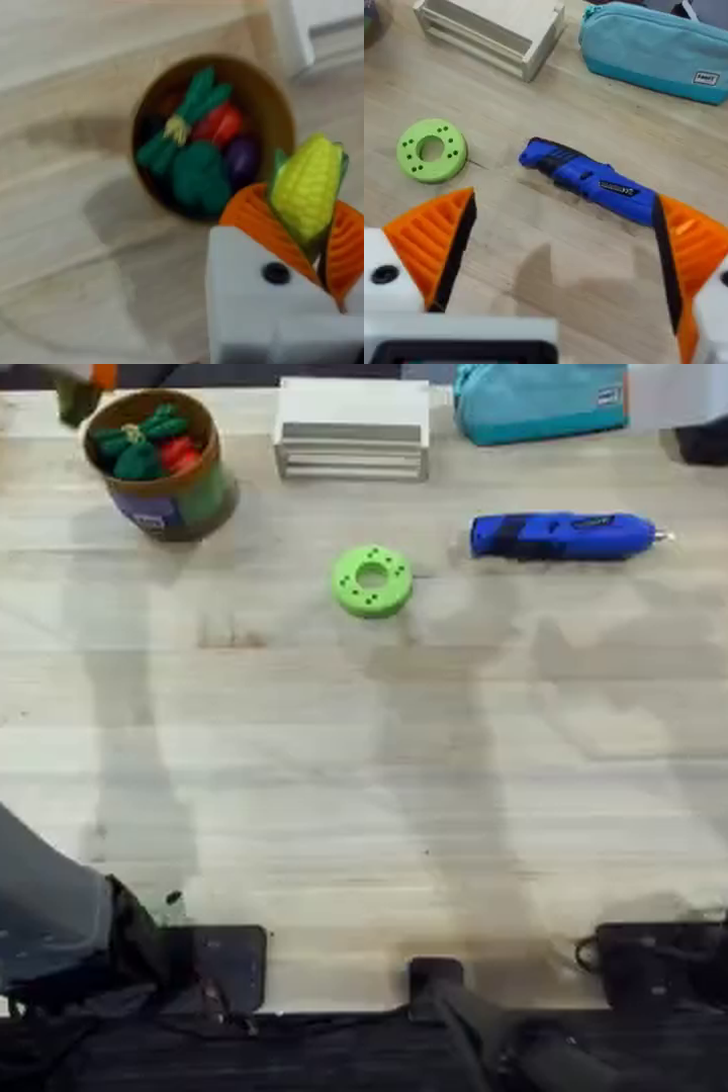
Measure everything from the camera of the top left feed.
How long would a straight line from the spot at <104, 317> to the bucket located at <275, 99> be?
=> Looks like 27.1 centimetres.
Estimate, in the real 3D scene, the distance from the spot at <154, 251> to the spot at <236, 158>.
=> 13.2 centimetres
What's the camera depth reading for the bucket located at <275, 99>?
=> Close to 31.1 centimetres.
In the actual world, the spot at <19, 132> is how far from the spot at <137, 169>?
=> Estimated: 15.5 centimetres.
What's the depth of the spot at <236, 158> in this frame?
=> I'd estimate 34.2 centimetres.
Depth of the spot at <104, 317> from the viewer?
=> Roughly 37.8 centimetres.
depth from camera for the spot at <137, 169>
=> About 28.9 centimetres from the camera.
Work out how far the spot at <154, 251> is from the camera's viewpoint.
=> Approximately 38.6 centimetres.
